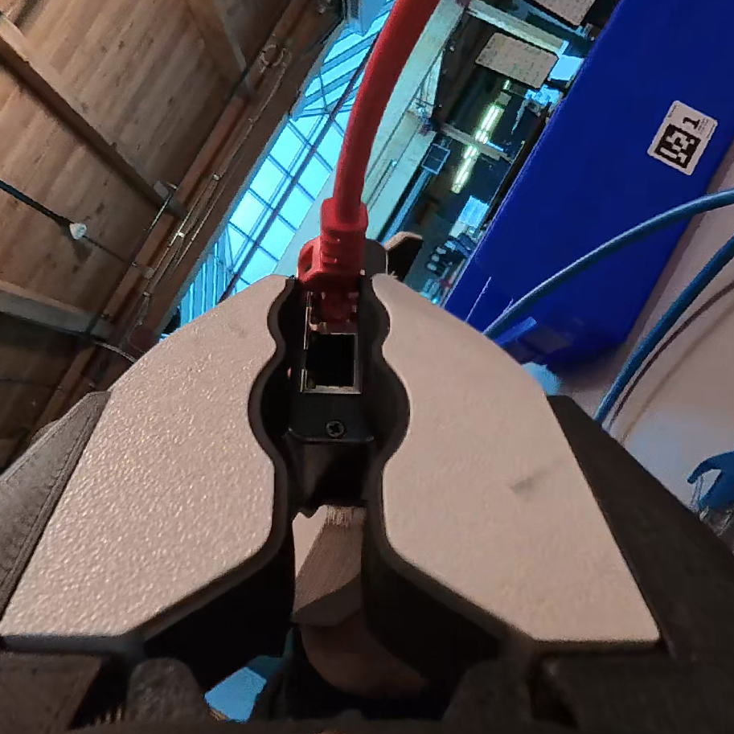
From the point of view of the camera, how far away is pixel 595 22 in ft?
10.843

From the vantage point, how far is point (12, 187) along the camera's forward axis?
3795 mm

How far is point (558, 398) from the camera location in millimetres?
97

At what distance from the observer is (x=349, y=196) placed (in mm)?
116

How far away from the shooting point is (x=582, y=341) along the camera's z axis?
1.350 feet
